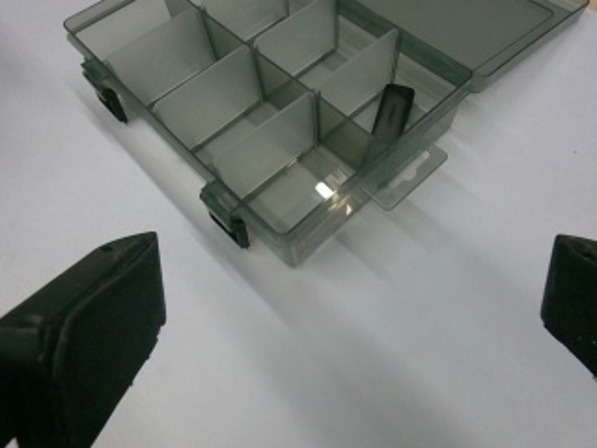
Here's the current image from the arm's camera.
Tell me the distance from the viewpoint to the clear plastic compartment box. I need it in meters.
0.24 m or so.
